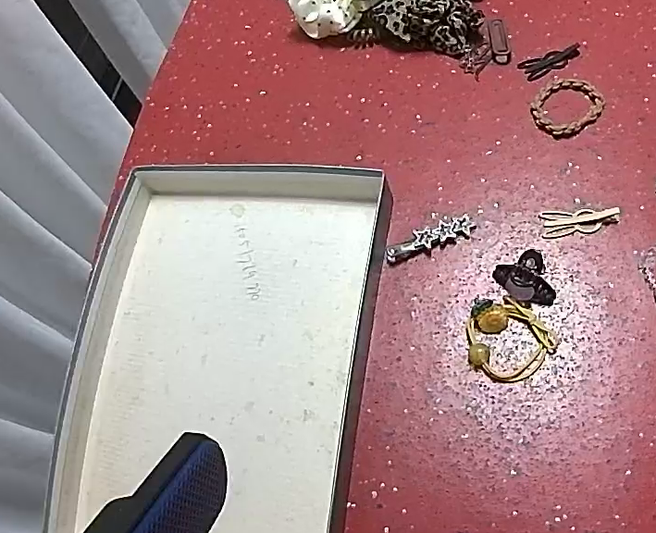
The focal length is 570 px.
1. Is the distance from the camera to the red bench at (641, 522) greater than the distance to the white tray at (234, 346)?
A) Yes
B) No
B)
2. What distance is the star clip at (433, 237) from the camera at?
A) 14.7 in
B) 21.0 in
A)
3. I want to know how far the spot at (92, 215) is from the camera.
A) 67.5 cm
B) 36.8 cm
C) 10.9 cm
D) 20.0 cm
A)
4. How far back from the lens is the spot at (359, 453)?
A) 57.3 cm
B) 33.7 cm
B)
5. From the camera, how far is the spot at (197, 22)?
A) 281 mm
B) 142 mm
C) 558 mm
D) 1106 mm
C)
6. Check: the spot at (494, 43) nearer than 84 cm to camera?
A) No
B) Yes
B)
